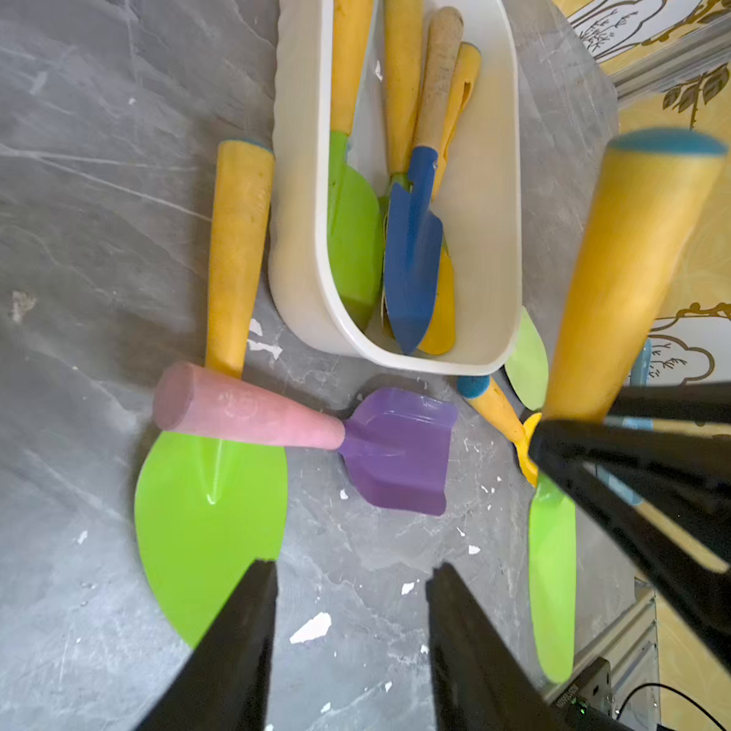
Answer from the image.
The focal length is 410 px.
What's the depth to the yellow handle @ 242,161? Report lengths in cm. 17.4
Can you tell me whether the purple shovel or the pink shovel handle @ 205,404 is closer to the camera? pink shovel handle
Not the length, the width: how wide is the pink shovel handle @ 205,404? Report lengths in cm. 2.4
